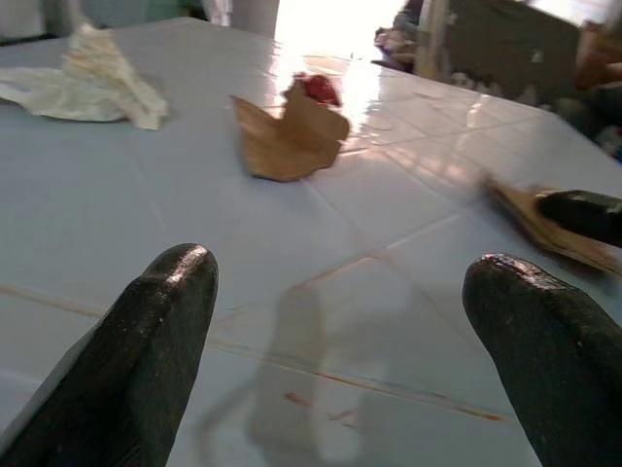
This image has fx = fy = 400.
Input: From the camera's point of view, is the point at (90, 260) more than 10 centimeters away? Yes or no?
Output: Yes.
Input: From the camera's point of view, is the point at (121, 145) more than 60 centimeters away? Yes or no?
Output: No.
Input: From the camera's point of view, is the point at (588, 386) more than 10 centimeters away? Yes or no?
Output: No.
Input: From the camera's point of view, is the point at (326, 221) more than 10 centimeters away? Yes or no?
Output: Yes.
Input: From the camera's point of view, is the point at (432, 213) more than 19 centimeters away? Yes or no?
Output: Yes.
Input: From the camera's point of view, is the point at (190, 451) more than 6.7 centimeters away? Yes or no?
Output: Yes.
